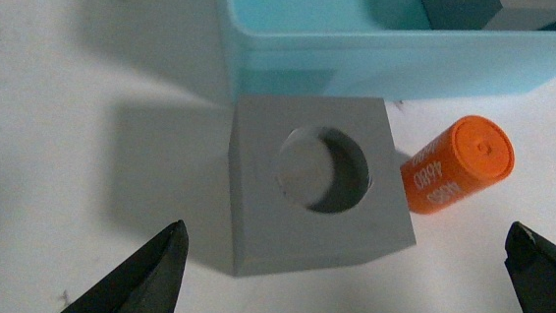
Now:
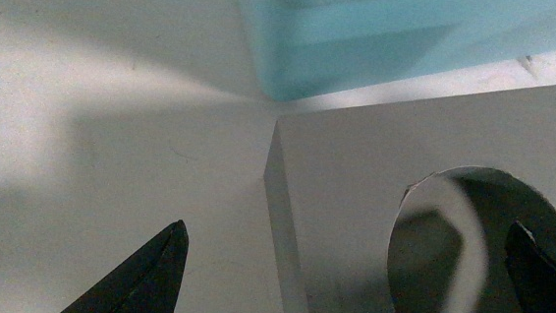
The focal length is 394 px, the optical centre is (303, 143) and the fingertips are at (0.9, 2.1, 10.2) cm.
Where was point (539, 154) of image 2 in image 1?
[357, 124]
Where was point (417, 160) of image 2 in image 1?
[298, 119]
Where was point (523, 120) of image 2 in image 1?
[351, 109]
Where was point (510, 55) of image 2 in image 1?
[389, 98]
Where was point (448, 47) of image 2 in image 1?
[342, 82]
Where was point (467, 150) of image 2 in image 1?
[323, 118]
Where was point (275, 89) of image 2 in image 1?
[240, 99]
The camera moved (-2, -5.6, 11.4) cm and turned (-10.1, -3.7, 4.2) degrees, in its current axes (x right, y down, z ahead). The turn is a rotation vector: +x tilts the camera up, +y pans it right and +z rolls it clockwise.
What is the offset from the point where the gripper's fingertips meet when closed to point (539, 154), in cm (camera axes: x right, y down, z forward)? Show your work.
In image 1: (357, 124)
Lens distortion: small
With the camera's turn undone = (357, 124) rotated by (10.1, 3.7, -4.2) degrees = (381, 47)
Disparity in x = 381 - 539 = -158 px
Pixels from centre = 381 - 303 = 78 px
Depth = (focal length * move right - pixels from centre * move ahead) / disparity = (394 * (-2) - 78 * 11.4) / (-158) = (-788 - 889.2) / (-158) = -1677.2 / (-158) = 10.6 cm
Right of the camera = (x - centre x) * depth / focal length = (539 - 303) * 10.6 / 394 = 6.3 cm
Down from the camera = (y - centre y) * depth / focal length = (154 - 143) * 10.6 / 394 = 0.3 cm
Offset = (right, down, depth) - fingertips = (6.3, 0.3, 10.6) - (0.9, 2.1, 10.2) = (5.4, -1.8, 0.4) cm
Is that point where the fingertips would close? no
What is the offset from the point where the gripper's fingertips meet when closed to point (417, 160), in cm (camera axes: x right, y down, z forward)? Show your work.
In image 1: (298, 119)
Lens distortion: small
With the camera's turn undone = (298, 119) rotated by (10.1, 3.7, -4.2) degrees = (319, 47)
Disparity in y = 47 - 160 = -113 px
Pixels from centre = 47 - 143 = -96 px
Depth = (focal length * move down - pixels from centre * move ahead) / disparity = (394 * (-5.6) - (-96) * 11.4) / (-113) = (-2206.4 - (-1094.4)) / (-113) = -1112 / (-113) = 9.8 cm
Right of the camera = (x - centre x) * depth / focal length = (417 - 303) * 9.8 / 394 = 2.8 cm
Down from the camera = (y - centre y) * depth / focal length = (160 - 143) * 9.8 / 394 = 0.4 cm
Offset = (right, down, depth) - fingertips = (2.8, 0.4, 9.8) - (0.9, 2.1, 10.2) = (1.9, -1.7, -0.4) cm
Is that point where the fingertips would close? maybe
